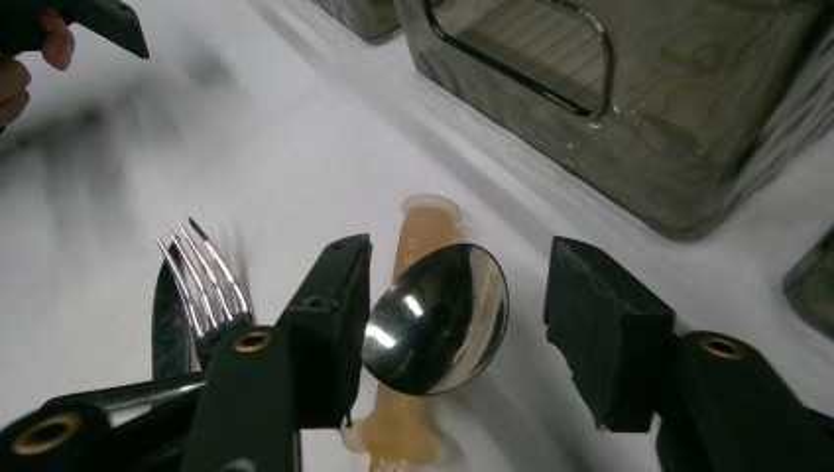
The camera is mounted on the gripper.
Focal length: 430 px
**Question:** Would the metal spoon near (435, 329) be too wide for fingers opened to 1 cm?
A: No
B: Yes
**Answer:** B

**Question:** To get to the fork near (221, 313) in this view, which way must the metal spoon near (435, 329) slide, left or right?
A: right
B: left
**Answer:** B

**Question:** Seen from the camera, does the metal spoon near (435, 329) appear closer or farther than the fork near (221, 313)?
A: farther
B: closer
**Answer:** B

